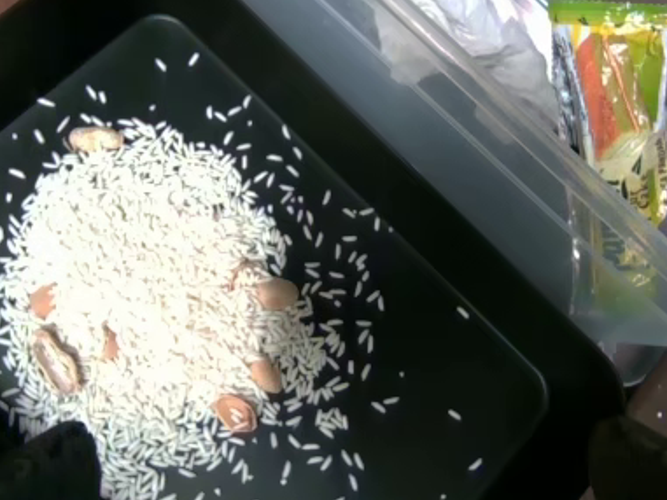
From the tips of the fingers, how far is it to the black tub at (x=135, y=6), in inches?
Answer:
around 8.5 inches
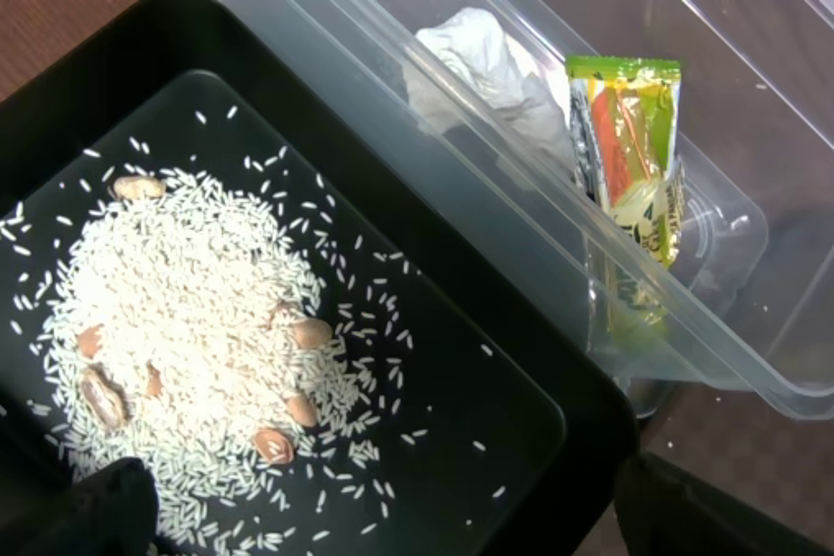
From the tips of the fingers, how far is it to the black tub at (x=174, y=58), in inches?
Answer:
around 8.6 inches
